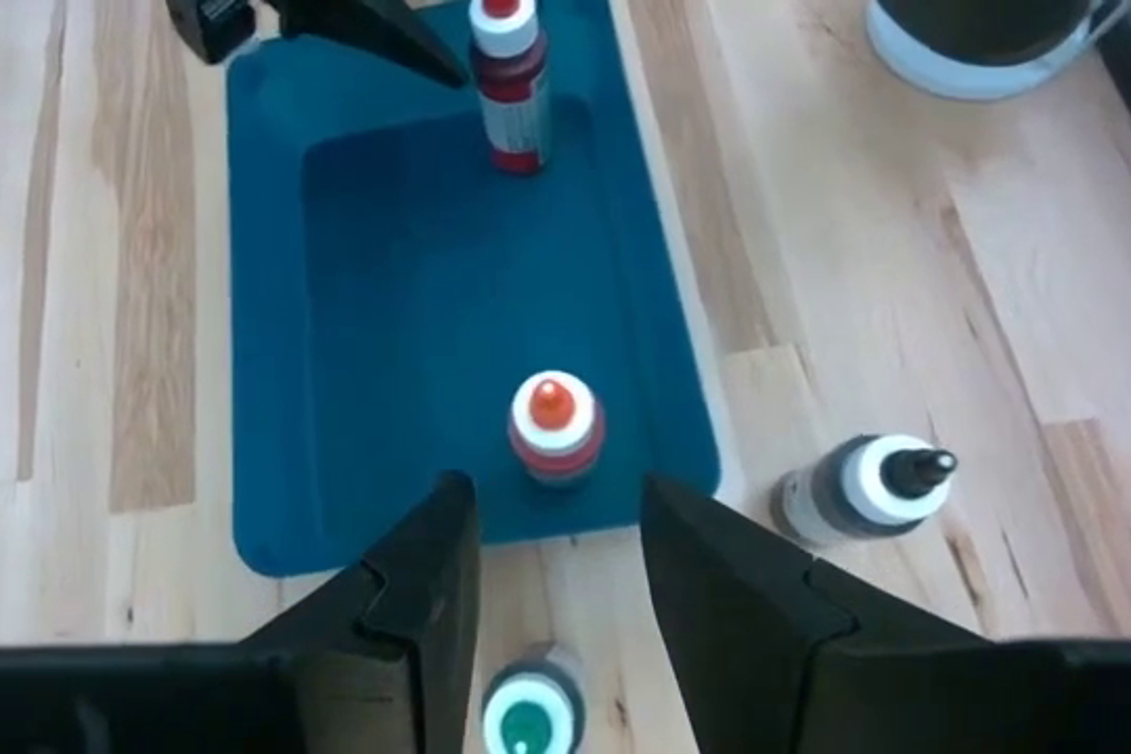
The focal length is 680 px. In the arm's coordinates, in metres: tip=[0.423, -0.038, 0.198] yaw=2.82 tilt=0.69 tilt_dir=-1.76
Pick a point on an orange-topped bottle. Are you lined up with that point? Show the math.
Orange-topped bottle: at (553, 428)
Where the gripper would land if lowered vertically: (571, 568)
Offset right in the picture ≈ -0.003 m
Offset up in the picture ≈ 0.039 m
Picture right, in the arm's axes = (cos(yaw), sin(yaw)) = (cos(2.82), sin(2.82)) = (-0.949, 0.316)
Picture up, in the arm's axes = (-sin(yaw), cos(yaw)) = (-0.316, -0.949)
Move = offset right × picture right + offset up × picture up = -0.003 × (-0.949, 0.316) + 0.039 × (-0.316, -0.949) = (-0.009, -0.038) m
New position = tip + move = (0.423, -0.038) + (-0.009, -0.038) = (0.414, -0.076) m
Distance to move = √((-0.009)² + (-0.038)²) = 0.039 m
Lined up (within 0.02 m)? 0.039 ≥ 0.02, so no
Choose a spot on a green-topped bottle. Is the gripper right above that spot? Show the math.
Green-topped bottle: at (528, 719)
Where the gripper would land if lowered vertically: (571, 568)
Offset right in the picture ≈ -0.013 m
Offset up in the picture ≈ -0.049 m
Picture right, in the arm's axes = (cos(yaw), sin(yaw)) = (cos(2.82), sin(2.82)) = (-0.949, 0.316)
Picture up, in the arm's axes = (-sin(yaw), cos(yaw)) = (-0.316, -0.949)
Move = offset right × picture right + offset up × picture up = -0.013 × (-0.949, 0.316) + (-0.049) × (-0.316, -0.949) = (0.028, 0.042) m
New position = tip + move = (0.423, -0.038) + (0.028, 0.042) = (0.451, 0.004) m
Distance to move = √(0.028² + 0.042²) = 0.050 m
Lined up (within 0.02 m)? 0.050 ≥ 0.02, so no
